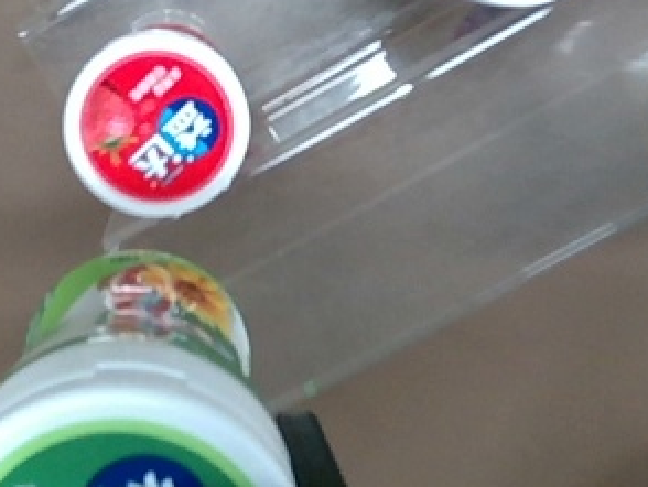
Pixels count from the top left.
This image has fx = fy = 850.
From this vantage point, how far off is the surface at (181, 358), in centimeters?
About 12.6 cm
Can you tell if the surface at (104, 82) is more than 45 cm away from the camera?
No
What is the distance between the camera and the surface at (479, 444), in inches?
About 18.7 in
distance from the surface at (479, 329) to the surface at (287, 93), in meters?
About 0.157 m
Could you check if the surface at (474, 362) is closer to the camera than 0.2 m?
No
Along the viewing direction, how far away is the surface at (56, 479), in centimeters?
About 11.4 cm
